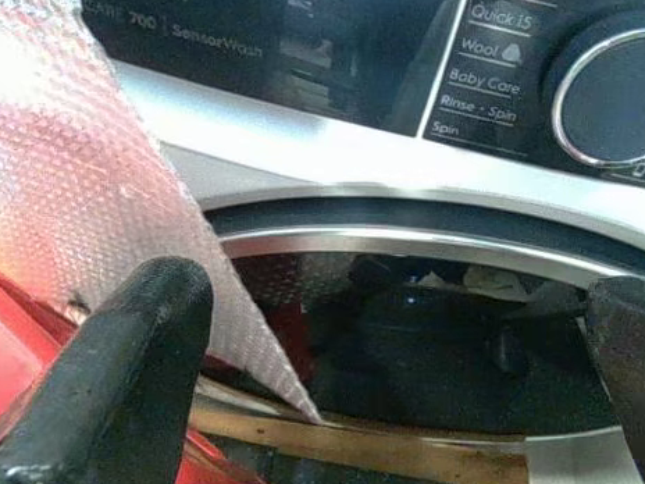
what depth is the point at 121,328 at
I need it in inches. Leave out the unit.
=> 2.8
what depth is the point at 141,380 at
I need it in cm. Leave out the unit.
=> 6.8
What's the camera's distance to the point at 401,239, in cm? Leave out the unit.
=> 25.6
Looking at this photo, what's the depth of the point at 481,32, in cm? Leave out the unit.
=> 18.8
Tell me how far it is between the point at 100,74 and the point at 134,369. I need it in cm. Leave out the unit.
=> 15.1
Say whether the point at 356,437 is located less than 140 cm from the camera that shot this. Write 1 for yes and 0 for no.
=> 1
